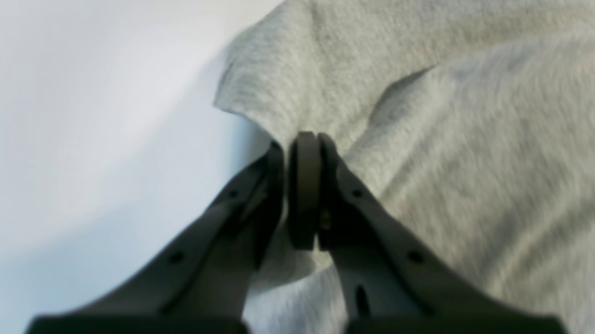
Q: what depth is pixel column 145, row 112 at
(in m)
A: The depth is 0.212 m.
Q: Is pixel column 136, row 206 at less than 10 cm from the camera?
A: no
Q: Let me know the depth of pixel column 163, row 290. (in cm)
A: I'd estimate 5.4 cm.
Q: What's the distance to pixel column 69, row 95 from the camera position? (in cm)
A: It's 22.4 cm away.
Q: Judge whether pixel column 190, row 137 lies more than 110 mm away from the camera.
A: yes
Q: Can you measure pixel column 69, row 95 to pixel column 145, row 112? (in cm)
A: Just about 7.2 cm.
